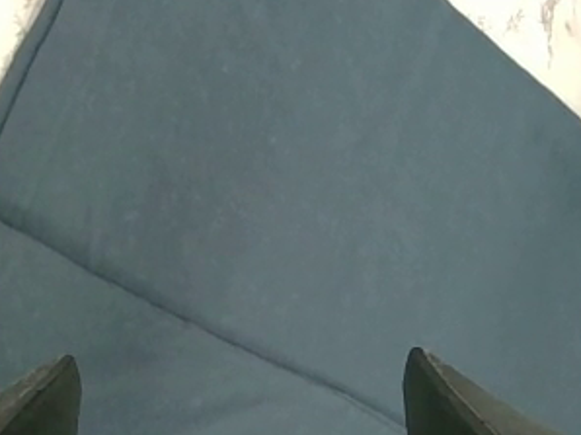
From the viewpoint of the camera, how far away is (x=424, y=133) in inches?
17.58

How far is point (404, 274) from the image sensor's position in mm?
434

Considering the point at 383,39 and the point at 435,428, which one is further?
the point at 383,39

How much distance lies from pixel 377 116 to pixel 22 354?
0.227 m

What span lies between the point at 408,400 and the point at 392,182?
0.964 ft

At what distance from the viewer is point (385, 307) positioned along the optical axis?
426mm

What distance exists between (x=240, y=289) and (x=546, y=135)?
249 mm

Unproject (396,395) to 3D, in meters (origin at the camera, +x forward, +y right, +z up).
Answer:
(0.429, 0.060, -0.100)

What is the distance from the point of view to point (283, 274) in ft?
1.273

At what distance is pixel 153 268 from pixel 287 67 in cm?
12.5

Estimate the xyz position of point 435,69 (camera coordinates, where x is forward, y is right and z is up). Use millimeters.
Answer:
(453, 83, 85)

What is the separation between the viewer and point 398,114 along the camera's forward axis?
436mm

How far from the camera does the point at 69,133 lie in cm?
32.7

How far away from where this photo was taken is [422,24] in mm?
448

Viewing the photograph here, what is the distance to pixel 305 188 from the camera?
1.304 feet

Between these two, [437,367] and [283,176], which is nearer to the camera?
[437,367]
